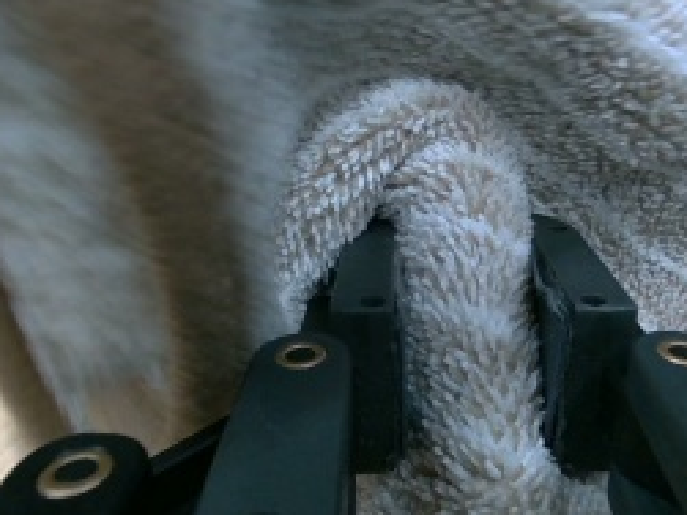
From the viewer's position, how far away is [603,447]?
0.082 metres

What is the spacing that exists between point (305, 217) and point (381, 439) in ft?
0.125

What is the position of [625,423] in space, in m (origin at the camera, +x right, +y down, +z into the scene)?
(0.038, 0.022, 0.075)

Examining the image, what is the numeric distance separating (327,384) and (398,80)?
0.055m

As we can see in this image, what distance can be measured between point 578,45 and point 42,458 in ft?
0.297

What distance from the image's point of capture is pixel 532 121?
0.327 ft

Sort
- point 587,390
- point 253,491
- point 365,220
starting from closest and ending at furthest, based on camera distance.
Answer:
point 253,491 → point 587,390 → point 365,220

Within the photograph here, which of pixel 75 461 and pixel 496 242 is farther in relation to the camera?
pixel 496 242

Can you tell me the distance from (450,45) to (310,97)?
2.4 centimetres

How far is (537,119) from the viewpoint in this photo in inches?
3.89

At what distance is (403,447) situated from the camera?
86 mm

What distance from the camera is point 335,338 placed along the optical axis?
81 mm

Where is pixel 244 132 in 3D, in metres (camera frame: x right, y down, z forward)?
(-0.015, -0.020, 0.097)

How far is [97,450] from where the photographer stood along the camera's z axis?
0.066 m

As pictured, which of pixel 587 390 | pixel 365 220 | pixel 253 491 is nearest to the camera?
pixel 253 491

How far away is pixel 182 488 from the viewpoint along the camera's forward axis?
0.071 meters

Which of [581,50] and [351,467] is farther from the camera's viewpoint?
[581,50]

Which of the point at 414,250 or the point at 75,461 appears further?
the point at 414,250

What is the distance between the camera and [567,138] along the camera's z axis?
99 millimetres

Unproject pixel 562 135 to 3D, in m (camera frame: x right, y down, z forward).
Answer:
(0.038, -0.021, 0.099)

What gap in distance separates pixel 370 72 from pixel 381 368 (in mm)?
50

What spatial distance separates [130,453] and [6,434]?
0.154 metres

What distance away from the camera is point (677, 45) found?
91 mm
